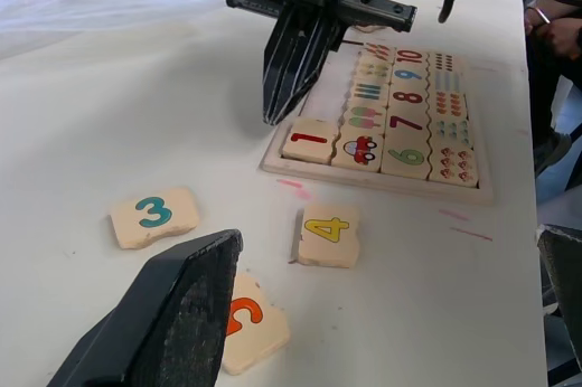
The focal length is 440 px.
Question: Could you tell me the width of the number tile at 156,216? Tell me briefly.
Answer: About 1.5 inches across.

